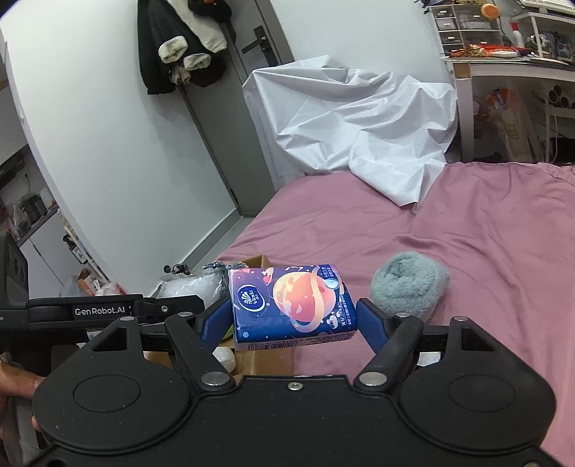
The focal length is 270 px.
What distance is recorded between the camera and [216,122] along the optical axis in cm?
142.1

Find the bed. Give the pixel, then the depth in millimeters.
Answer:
[467, 234], 344 millimeters

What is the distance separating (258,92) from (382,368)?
839mm

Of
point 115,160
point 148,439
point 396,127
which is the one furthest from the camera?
point 115,160

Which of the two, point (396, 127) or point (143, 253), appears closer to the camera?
point (396, 127)

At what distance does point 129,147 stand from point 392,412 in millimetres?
1492

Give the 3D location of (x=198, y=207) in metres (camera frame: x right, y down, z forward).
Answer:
(-0.583, -0.186, 1.560)

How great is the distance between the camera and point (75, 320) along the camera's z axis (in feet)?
0.370

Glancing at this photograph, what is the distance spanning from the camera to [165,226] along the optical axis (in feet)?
4.511

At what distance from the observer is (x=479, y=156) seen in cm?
75.2

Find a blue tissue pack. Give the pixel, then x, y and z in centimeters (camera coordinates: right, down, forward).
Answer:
(291, 305), at (-0.1, 3.3, 12.6)

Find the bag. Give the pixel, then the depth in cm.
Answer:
(191, 286), 21.0 cm

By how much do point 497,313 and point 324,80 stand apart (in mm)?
830

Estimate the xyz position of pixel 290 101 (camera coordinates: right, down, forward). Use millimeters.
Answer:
(-11, -420, 755)

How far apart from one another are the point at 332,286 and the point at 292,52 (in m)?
1.169

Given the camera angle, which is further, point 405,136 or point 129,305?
point 405,136

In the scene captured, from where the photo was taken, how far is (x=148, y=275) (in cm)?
130.0

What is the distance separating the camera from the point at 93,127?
953mm

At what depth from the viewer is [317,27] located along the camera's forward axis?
83.5 cm

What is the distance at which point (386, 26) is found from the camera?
0.714 m

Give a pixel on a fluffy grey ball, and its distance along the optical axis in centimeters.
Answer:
[408,287], 24.6 centimeters
